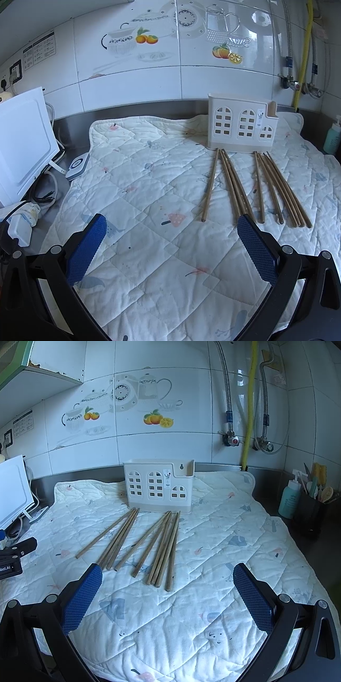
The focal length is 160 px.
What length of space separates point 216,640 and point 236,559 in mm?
166

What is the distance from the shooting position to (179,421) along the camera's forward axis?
1.576 feet

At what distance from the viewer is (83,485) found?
54.6cm

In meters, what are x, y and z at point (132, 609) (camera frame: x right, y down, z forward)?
(-0.055, 0.141, 0.198)

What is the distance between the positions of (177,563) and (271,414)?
0.60 metres

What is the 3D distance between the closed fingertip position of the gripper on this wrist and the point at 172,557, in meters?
0.17

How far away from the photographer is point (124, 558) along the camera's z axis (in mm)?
290

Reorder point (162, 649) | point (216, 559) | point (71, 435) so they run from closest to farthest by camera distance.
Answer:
point (162, 649) < point (216, 559) < point (71, 435)

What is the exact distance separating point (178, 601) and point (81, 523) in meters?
0.34

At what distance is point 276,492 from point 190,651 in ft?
2.08

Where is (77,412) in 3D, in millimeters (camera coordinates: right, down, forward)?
(-343, -375, 446)

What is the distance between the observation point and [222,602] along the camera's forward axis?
20.5 cm

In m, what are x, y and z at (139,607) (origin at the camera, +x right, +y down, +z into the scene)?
(-0.044, 0.140, 0.202)

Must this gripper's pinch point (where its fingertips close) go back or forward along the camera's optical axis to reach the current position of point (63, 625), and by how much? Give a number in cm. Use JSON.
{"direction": "back", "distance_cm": 8.0}

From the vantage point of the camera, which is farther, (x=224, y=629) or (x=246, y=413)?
(x=246, y=413)

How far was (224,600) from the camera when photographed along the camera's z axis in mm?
208

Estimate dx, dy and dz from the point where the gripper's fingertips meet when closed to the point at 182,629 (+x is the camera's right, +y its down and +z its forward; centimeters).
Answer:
(1.9, 11.2, 4.3)

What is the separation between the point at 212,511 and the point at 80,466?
0.52 m

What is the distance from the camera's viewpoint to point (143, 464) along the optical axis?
40.7 centimetres

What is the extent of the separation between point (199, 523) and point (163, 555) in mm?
145

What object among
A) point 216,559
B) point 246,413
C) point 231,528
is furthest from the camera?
point 246,413

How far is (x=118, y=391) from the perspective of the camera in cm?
42.1

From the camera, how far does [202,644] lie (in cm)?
14.9

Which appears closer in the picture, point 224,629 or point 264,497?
point 224,629

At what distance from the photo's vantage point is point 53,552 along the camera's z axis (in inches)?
11.64

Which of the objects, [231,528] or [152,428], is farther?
[152,428]

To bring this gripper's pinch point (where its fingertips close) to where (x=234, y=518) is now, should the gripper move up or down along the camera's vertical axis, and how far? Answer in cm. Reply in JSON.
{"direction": "up", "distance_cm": 2.5}
